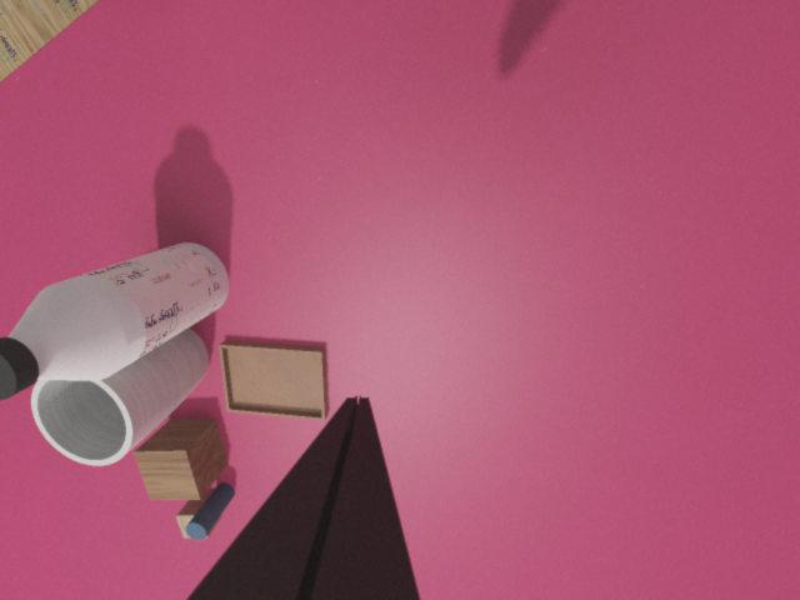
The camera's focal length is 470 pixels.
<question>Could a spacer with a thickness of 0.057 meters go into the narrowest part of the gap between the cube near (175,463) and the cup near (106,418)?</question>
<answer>No.</answer>
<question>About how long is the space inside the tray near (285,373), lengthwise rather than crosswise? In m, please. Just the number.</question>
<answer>0.089</answer>
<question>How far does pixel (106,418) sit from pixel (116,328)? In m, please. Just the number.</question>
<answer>0.147</answer>
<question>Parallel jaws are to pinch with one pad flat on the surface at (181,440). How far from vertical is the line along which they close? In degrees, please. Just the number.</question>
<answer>90</answer>
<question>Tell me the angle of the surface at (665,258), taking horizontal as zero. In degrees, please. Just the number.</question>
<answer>0</answer>
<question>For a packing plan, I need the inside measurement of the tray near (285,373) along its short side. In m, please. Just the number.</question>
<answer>0.062</answer>
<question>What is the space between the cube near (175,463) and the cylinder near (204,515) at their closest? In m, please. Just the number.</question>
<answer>0.023</answer>
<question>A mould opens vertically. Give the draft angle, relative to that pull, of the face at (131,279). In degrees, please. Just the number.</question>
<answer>0</answer>
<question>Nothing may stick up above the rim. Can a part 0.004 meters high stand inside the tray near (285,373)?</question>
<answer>Yes.</answer>
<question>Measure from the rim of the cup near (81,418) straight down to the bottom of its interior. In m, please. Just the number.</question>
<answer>0.106</answer>
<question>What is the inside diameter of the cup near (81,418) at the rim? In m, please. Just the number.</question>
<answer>0.069</answer>
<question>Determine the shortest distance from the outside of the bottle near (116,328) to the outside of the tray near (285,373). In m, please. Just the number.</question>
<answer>0.028</answer>
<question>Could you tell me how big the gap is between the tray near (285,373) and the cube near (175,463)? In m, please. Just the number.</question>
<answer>0.024</answer>
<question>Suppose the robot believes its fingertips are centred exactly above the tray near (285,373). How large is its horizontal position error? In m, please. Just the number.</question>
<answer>0.174</answer>
